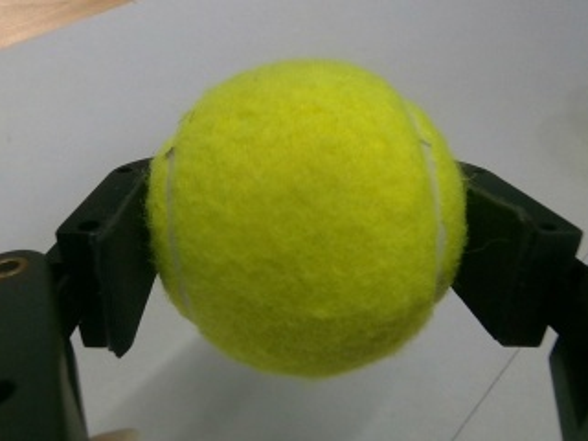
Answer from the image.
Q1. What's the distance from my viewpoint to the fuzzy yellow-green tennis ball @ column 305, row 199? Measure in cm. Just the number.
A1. 7.1

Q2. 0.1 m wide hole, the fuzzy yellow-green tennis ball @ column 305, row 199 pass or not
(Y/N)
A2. Y

